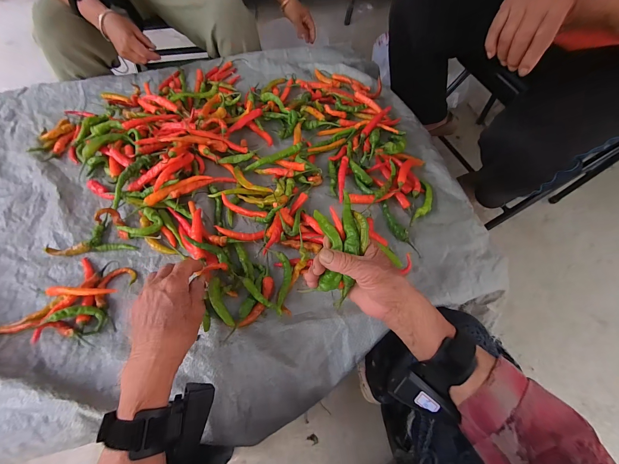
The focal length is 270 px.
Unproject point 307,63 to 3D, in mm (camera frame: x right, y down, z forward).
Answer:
(-6, -485, 770)

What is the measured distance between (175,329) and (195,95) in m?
0.566

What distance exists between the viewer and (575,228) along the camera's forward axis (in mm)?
1026

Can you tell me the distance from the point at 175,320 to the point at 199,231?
17.9cm

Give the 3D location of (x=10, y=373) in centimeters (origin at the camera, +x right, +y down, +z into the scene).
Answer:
(-35.9, 17.0, 32.1)

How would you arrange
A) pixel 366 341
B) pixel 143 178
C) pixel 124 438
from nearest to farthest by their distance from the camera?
1. pixel 124 438
2. pixel 366 341
3. pixel 143 178

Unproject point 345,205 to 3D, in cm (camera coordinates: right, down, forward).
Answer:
(4.3, -3.1, 31.9)

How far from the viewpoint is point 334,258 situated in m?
0.284

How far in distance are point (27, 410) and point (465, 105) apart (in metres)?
1.719

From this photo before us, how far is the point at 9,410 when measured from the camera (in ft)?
1.035

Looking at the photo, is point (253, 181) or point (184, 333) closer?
point (184, 333)

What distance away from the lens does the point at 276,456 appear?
0.630 meters

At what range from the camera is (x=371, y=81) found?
70.5 centimetres

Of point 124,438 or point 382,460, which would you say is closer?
point 124,438

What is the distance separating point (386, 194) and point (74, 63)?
82.6 cm

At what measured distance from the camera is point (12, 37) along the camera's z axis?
133.6 cm

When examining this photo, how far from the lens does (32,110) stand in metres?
0.627

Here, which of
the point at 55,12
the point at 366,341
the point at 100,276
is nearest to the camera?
the point at 366,341

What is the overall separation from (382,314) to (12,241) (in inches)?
23.35

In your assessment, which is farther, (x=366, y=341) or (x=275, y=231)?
(x=275, y=231)

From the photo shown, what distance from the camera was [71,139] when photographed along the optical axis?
22.31 inches

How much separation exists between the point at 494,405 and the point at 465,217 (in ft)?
1.043

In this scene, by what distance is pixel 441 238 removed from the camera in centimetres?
46.0
